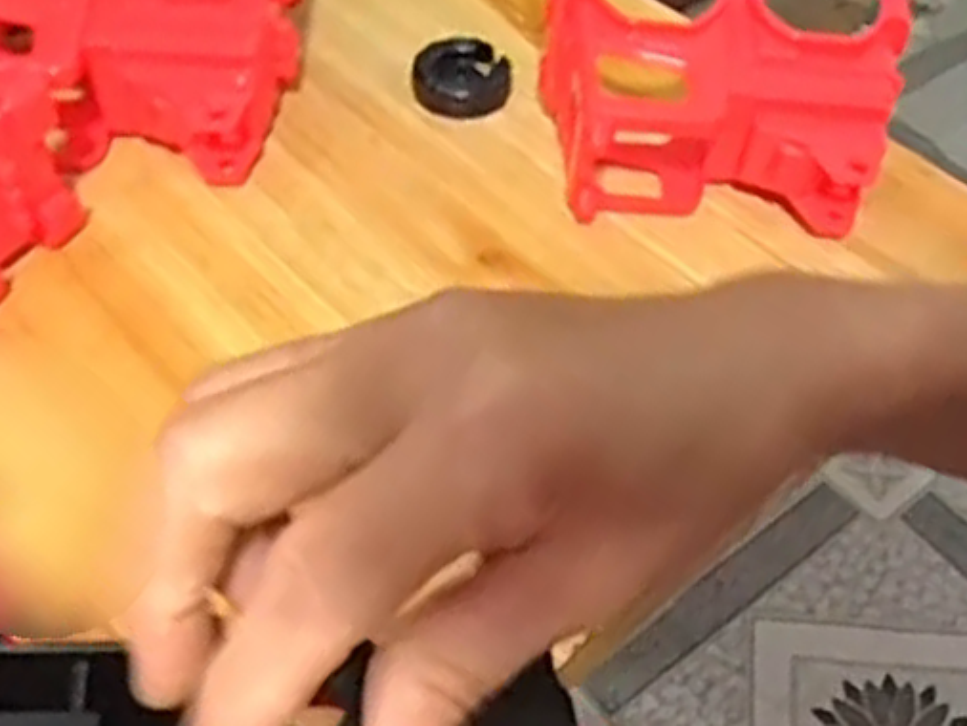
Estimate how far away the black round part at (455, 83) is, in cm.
59.6
